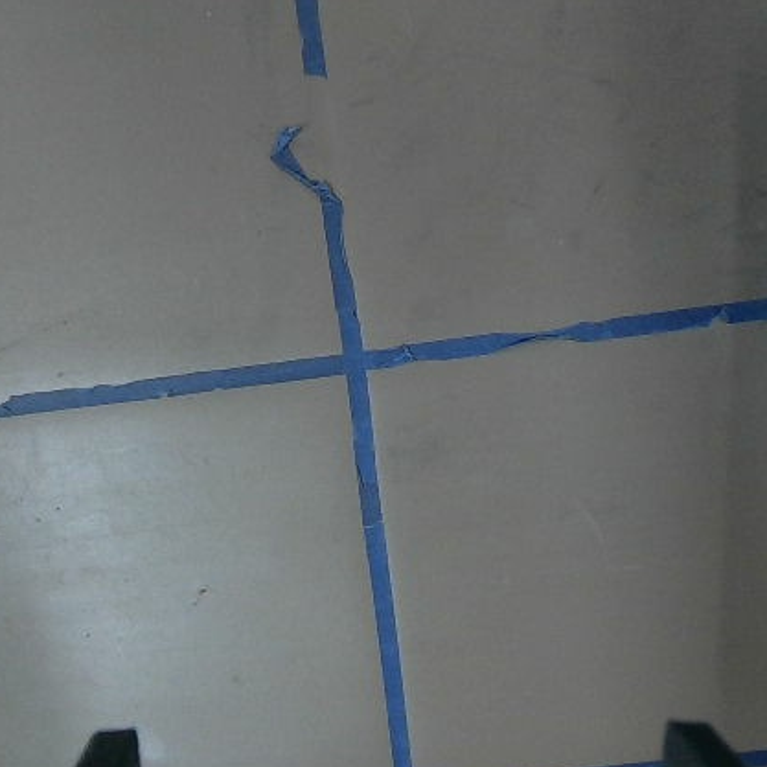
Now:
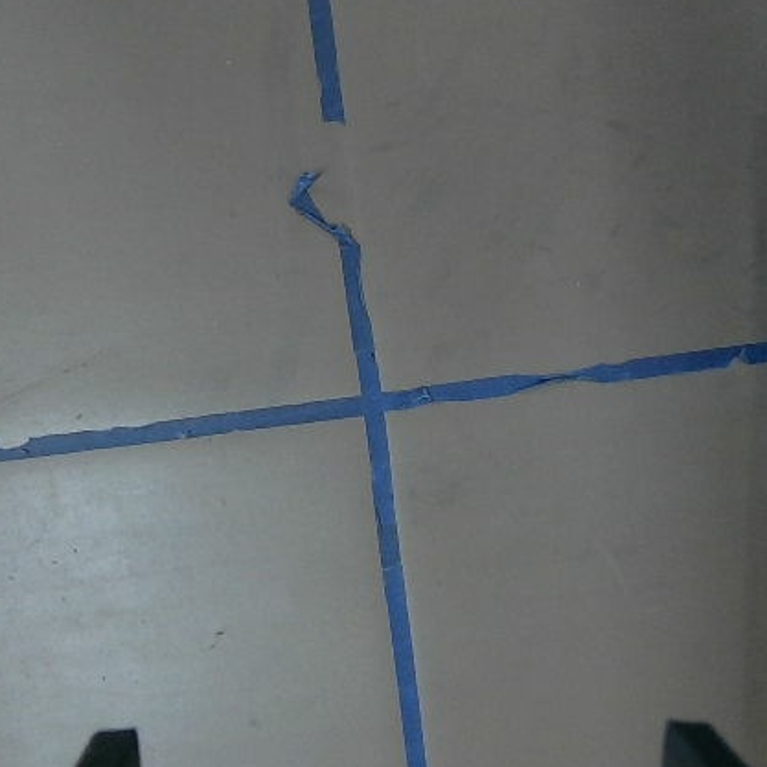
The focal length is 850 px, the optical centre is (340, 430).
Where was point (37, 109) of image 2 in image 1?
[15, 61]
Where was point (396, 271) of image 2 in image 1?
[378, 228]
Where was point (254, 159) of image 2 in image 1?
[235, 113]
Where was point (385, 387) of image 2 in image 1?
[367, 345]
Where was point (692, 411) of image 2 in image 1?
[672, 370]
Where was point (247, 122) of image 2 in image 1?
[228, 75]
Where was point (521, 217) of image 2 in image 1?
[504, 174]
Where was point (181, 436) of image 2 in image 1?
[163, 395]
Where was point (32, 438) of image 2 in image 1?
[13, 396]
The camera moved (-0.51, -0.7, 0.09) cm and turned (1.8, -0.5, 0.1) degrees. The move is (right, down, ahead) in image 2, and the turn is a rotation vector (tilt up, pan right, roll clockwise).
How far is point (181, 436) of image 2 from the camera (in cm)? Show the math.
Same point in image 1: (163, 395)
Lens distortion: small
With the camera's turn undone = (163, 395) rotated by (-1.8, 0.5, -0.1) degrees = (171, 422)
Parallax in y = 422 - 436 = -14 px
Pixels from centre = 422 - 430 = -8 px
Depth = (focal length × move down - pixels from centre × move ahead) / parallax = (850 × (-0.7) - (-8) × 0.09) / (-14) = (-595 - (-0.72)) / (-14) = -594.28 / (-14) = 42.4 cm
